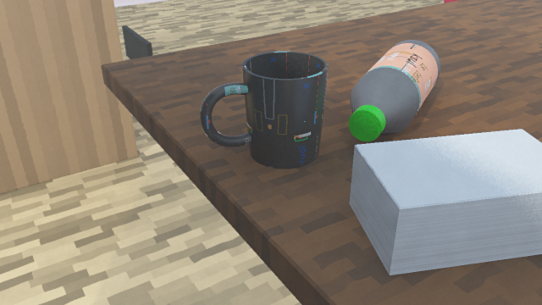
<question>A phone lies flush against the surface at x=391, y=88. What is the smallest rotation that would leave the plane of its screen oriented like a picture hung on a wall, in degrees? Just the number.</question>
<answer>53</answer>
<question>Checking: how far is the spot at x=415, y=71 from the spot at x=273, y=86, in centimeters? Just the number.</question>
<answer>17</answer>
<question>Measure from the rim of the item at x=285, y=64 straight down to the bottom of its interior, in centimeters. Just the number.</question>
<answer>8</answer>
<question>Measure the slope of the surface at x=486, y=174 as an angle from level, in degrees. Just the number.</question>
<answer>0</answer>
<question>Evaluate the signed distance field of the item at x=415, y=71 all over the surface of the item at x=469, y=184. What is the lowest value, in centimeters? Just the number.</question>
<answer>6</answer>
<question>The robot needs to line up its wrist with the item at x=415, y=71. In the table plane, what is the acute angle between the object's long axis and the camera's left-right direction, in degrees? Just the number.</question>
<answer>62</answer>
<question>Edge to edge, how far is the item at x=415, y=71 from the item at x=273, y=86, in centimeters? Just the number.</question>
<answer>2</answer>
